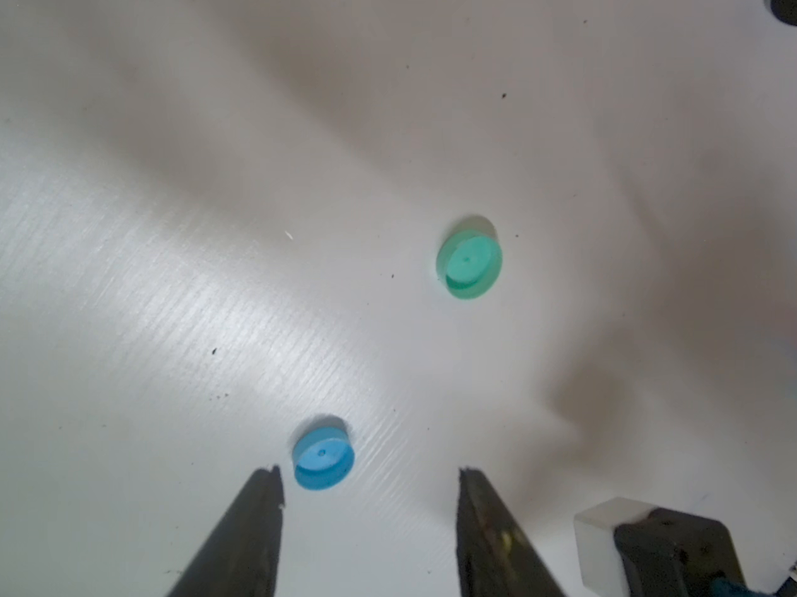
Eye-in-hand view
To crop this photo so the loose blue cap seen at [322, 457] stays in but the loose green cap seen at [469, 264] is cut off, which side should I trim from, right or left?
Answer: Right.
Putting the loose green cap seen at [469, 264] into the spot the loose blue cap seen at [322, 457] currently occupies means moving it which way in the image, right or left?
Answer: Left.
